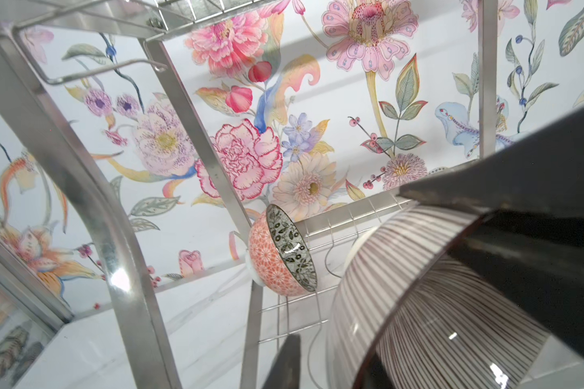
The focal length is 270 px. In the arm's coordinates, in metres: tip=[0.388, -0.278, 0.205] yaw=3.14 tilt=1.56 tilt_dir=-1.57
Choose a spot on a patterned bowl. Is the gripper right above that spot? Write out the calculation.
Patterned bowl: at (273, 259)
Going straight down, the gripper lands at: (327, 351)
Error right in the picture ≈ -0.083 m
Error up in the picture ≈ 0.169 m
Picture right, in the arm's axes = (cos(yaw), sin(yaw)) = (cos(3.14), sin(3.14)) = (-1.000, 0.002)
Picture up, in the arm's axes = (-sin(yaw), cos(yaw)) = (-0.002, -1.000)
Move = error right × picture right + error up × picture up = -0.083 × (-1.000, 0.002) + 0.169 × (-0.002, -1.000) = (0.083, -0.169) m
Target = tip + move = (0.388, -0.278) + (0.083, -0.169) = (0.471, -0.447) m
Distance to move = √(0.083² + (-0.169)²) = 0.188 m
Lined up (within 0.02 m)? 0.188 ≥ 0.02, so no
